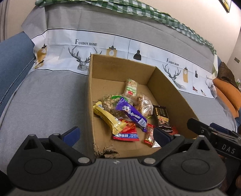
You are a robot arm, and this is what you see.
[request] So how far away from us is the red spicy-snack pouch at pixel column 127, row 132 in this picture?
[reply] Roughly 280 mm.
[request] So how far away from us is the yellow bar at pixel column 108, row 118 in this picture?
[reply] Roughly 273 mm.
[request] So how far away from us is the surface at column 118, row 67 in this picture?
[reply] Roughly 427 mm.
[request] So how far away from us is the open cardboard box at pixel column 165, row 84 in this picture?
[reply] Roughly 401 mm.
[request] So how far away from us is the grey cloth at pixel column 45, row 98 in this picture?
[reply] Roughly 323 mm.
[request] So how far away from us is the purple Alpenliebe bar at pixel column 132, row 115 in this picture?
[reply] Roughly 291 mm.
